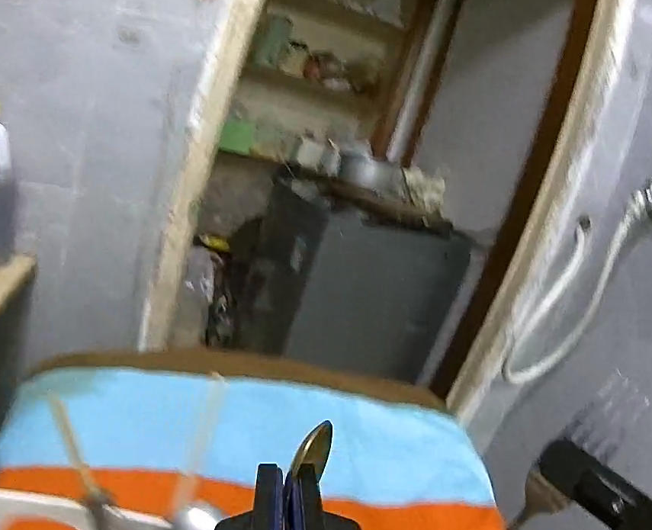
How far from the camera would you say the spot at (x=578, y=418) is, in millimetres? Depth: 854 mm.
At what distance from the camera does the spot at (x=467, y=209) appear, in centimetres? I'd estimate 149 cm.
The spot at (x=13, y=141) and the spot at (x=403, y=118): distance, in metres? My estimate is 1.67 m.
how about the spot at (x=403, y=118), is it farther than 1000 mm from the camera yes
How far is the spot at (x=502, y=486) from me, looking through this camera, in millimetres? That's 982 mm.
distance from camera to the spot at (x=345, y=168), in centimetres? 154 cm.
